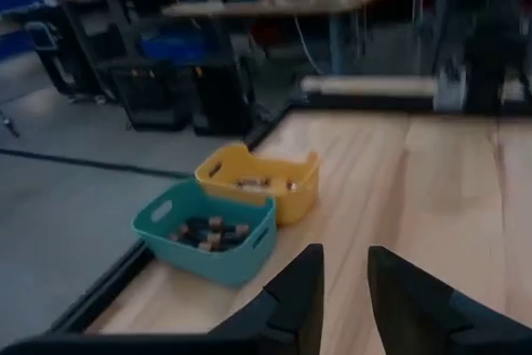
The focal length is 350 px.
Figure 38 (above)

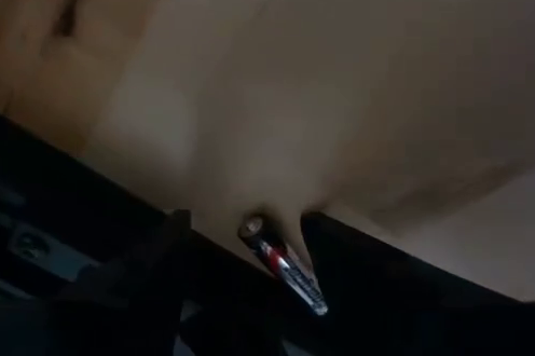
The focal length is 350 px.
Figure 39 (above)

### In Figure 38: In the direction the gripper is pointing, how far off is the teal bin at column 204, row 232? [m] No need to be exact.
~0.29 m

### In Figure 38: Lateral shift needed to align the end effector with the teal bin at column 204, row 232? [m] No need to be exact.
0.14 m left

